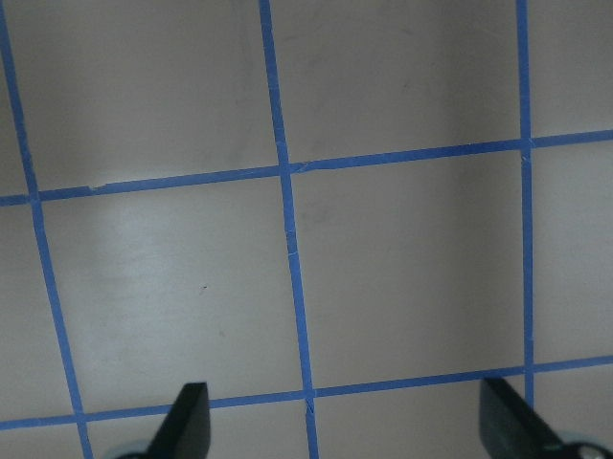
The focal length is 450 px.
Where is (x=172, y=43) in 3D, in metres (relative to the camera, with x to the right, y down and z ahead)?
(-0.127, -0.174, 0.416)

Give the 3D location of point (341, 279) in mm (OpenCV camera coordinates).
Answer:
(34, 52, 458)

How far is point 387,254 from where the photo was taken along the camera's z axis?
455 mm

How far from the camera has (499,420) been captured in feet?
0.426

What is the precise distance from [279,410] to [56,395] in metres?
0.238

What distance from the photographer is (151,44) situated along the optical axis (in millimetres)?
415

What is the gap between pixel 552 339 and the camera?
47.4 cm

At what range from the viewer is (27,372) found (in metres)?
0.467

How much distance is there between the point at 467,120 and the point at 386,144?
3.24 inches

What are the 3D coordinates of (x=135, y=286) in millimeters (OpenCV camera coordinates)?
(-176, 58, 454)

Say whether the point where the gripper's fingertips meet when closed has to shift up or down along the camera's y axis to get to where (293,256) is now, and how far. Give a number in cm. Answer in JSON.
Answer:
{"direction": "up", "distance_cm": 3.0}

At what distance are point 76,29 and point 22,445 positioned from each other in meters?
0.438

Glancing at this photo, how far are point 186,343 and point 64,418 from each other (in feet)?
0.521

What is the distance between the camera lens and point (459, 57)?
424mm

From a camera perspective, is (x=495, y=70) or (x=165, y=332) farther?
(x=165, y=332)

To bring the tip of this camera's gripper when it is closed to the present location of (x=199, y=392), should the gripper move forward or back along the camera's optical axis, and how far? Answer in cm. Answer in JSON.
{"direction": "back", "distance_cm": 2.3}

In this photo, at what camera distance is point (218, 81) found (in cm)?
42.2

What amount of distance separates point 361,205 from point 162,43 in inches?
9.58

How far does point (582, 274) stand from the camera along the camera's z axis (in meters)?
0.463

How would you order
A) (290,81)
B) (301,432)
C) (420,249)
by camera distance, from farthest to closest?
(301,432)
(420,249)
(290,81)

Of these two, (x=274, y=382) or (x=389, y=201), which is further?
(x=274, y=382)

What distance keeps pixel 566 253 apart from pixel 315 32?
336 millimetres

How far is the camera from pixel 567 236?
17.94 inches

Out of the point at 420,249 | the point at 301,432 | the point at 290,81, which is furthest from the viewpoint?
the point at 301,432

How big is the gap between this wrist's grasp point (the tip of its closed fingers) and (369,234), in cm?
29.9

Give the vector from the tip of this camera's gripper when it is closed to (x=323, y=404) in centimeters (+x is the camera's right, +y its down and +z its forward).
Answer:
(0.4, 13.2, 32.1)
